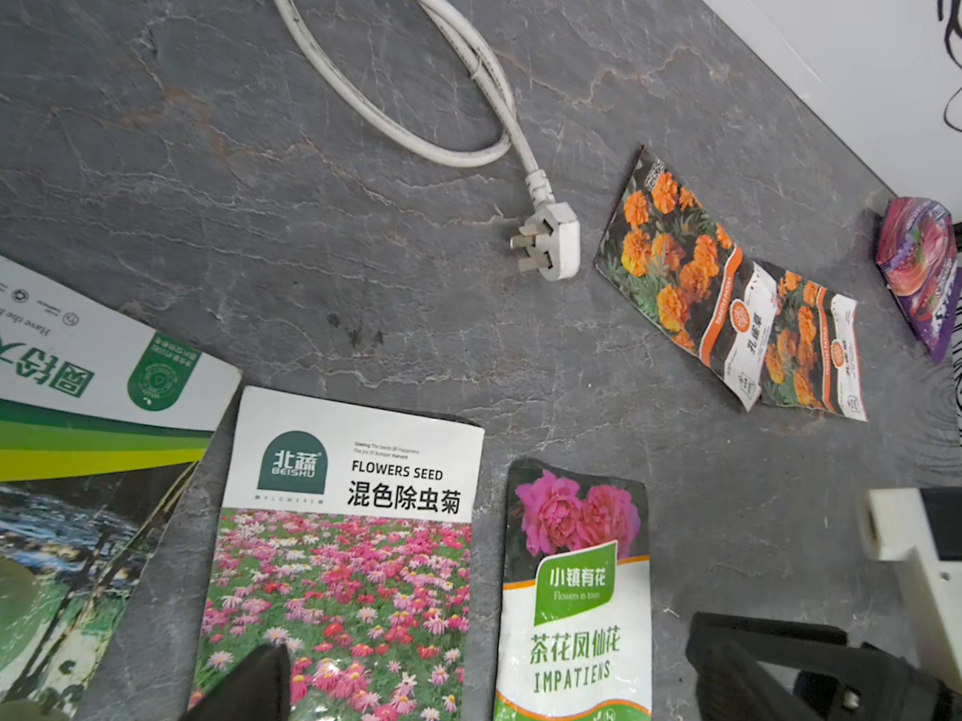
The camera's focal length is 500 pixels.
> Which of the pink-field packet @ (341, 579) or the leafy packet @ (572, 643) could be slid left, as the camera sees it, without getting any closer to the other?
A: the leafy packet
B: the pink-field packet
B: the pink-field packet
> Turned a quarter turn clockwise, would the leafy packet @ (572, 643) sit above the pink-field packet @ (341, 579) in the picture?
A: yes
B: no
B: no
